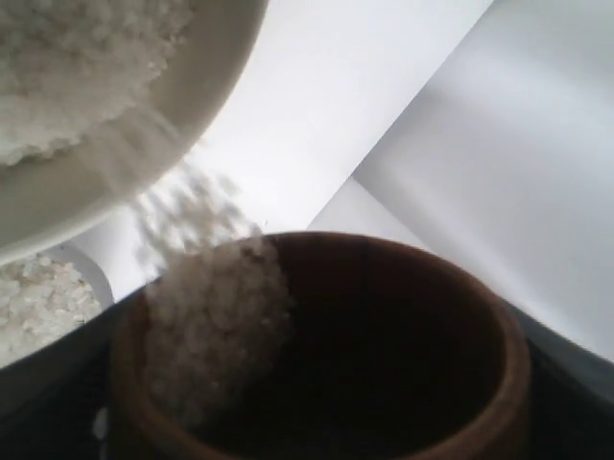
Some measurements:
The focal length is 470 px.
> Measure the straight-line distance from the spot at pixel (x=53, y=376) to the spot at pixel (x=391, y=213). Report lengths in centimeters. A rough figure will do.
Estimated: 42 cm.
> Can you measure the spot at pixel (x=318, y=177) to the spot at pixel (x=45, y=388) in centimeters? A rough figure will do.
~34 cm
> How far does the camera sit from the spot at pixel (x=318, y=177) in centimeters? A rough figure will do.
That's 40 cm.
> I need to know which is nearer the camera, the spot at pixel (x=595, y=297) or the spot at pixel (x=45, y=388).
The spot at pixel (x=45, y=388), it seems.
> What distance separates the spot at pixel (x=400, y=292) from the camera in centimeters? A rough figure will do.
The depth is 11 cm.
